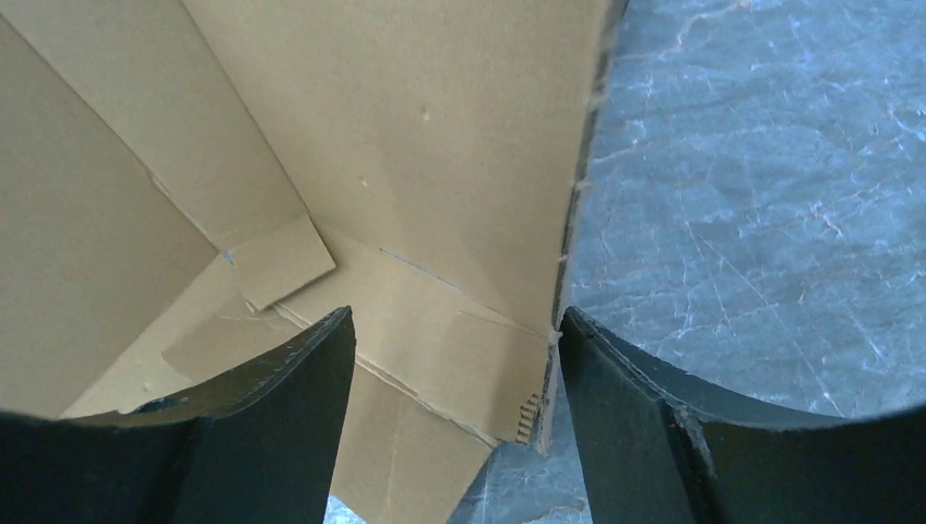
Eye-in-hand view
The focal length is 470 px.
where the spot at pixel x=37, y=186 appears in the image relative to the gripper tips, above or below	above
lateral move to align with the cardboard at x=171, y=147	14.2 centimetres to the left
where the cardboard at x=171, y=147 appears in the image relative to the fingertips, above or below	above
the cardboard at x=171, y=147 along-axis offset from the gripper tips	11.0 centimetres
